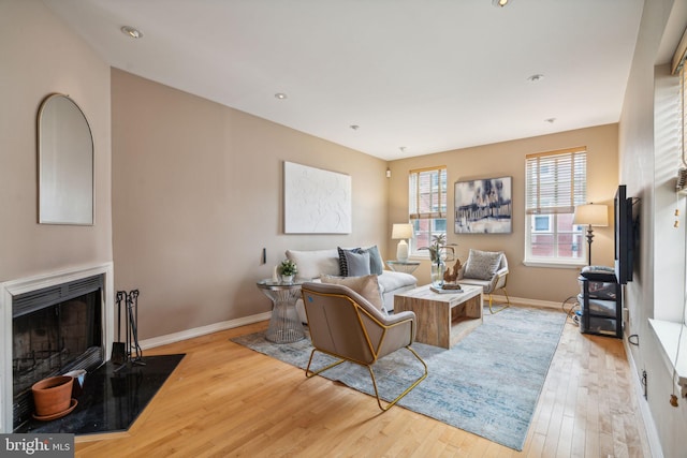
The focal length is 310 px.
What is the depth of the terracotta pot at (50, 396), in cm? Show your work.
Opposite edges: (31, 391), (72, 391)
Actual size: about 25.6 cm
Apparent size = 72 - 31 = 41 px
Depth = focal length * actual size / apparent size = 310 * 25.6 / 41 = 193.6 cm
